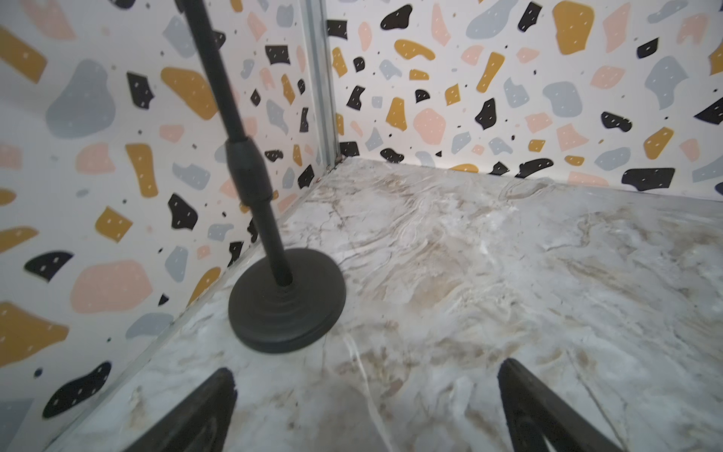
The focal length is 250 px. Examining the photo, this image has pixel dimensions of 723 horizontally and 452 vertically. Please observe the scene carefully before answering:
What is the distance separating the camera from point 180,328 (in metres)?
0.243

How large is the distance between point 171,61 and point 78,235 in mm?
177

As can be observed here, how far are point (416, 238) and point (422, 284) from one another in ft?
0.234

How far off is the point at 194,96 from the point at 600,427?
0.448m

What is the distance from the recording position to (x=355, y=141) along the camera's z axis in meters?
0.534

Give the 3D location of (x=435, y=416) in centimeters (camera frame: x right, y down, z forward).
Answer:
(5.5, 11.8, 17.7)

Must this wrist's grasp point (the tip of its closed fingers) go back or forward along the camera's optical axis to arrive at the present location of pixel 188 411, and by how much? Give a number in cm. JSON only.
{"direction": "back", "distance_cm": 2.1}

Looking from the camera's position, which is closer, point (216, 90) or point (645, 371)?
point (216, 90)

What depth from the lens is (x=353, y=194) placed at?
1.345 feet

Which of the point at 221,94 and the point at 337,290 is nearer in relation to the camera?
the point at 221,94

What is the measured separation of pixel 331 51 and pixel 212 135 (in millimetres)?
271

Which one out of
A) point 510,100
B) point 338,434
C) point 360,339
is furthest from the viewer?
point 510,100

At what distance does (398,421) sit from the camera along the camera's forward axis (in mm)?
176

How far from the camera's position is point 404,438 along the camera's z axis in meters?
0.169

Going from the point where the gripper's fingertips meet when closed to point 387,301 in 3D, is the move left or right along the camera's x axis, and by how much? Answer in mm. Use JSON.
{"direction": "right", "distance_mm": 30}

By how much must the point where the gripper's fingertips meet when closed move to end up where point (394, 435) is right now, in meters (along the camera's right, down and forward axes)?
(0.025, 0.076, 0.075)

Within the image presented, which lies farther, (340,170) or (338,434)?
(340,170)

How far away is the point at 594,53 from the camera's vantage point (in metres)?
0.334

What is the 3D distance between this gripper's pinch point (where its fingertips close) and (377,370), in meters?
0.120

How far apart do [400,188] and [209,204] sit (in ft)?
0.904

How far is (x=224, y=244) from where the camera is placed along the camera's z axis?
0.358 metres

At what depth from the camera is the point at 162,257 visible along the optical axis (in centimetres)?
28.1

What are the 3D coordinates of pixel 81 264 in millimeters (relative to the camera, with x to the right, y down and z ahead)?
(-240, 24, 220)

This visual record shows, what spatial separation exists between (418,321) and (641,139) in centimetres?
42.5

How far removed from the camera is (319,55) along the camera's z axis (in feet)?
1.431

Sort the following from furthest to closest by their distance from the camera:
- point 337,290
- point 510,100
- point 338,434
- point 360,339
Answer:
point 510,100
point 337,290
point 360,339
point 338,434

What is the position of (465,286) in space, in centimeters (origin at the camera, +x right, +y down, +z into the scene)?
(11.0, 4.9, 25.8)
